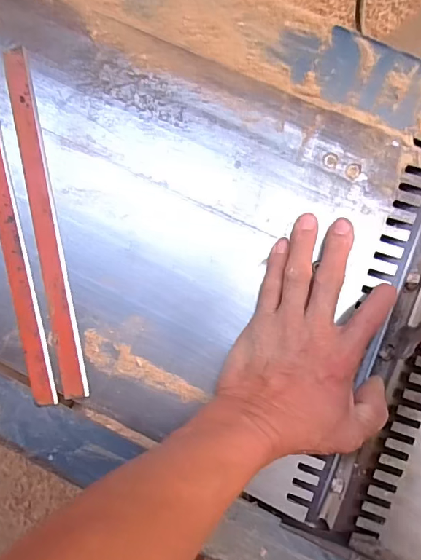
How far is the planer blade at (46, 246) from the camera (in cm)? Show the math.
Edges: (15, 48), (78, 400)
Physical span ≈ 30.9 cm
Span in pixels = √((78 - 15)² + (400 - 48)²) = 358 px
Focal length ≈ 460 px
Distance from the camera = focal length · physical span / span in pixels = 460 · 30.9 / 358 = 39.7 cm
